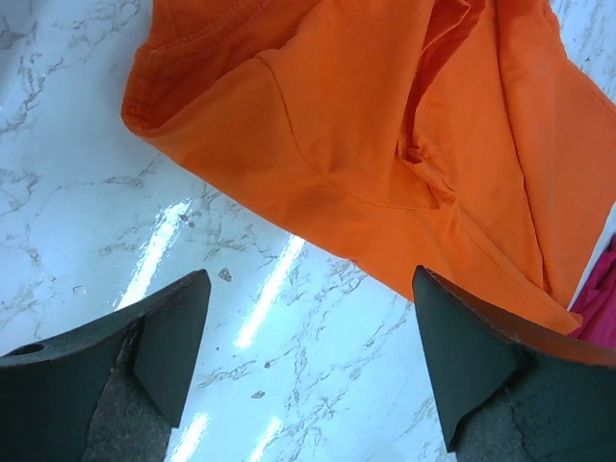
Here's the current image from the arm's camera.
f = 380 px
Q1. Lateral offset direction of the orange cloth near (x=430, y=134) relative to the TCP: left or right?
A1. Right, judging by the image.

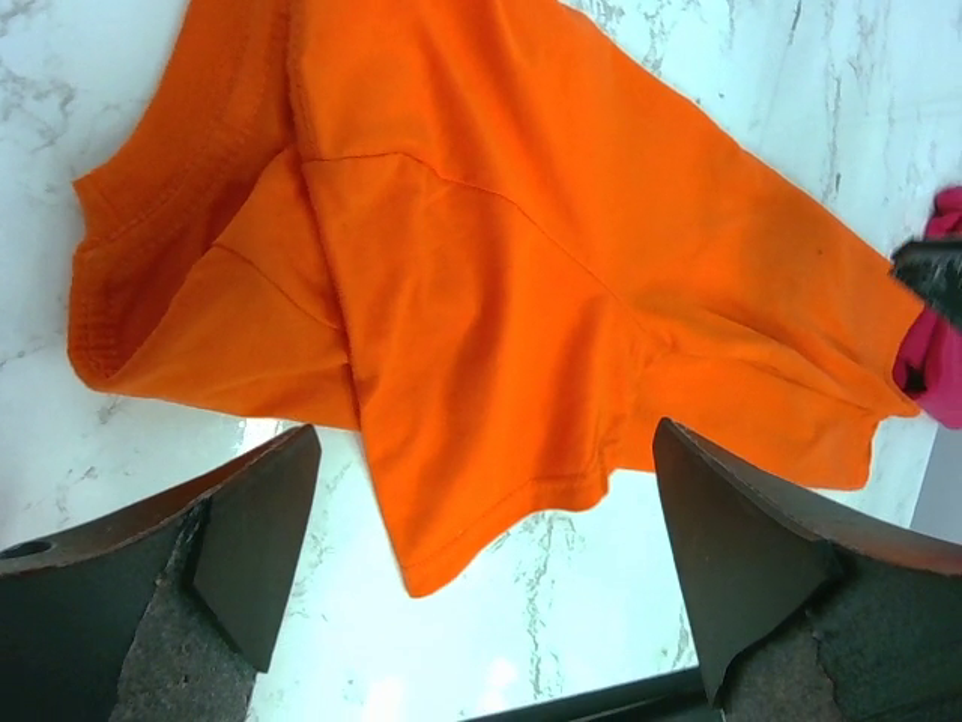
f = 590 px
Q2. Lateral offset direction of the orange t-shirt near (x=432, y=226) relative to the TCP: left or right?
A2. Left, judging by the image.

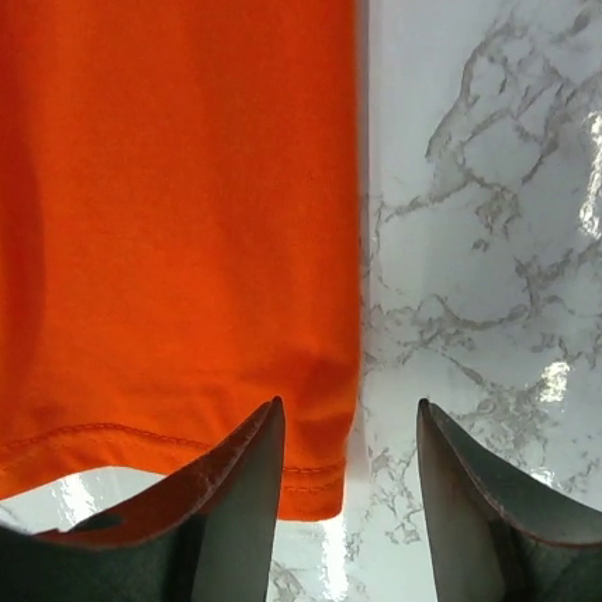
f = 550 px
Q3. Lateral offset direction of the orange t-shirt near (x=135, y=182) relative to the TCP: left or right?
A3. Left, judging by the image.

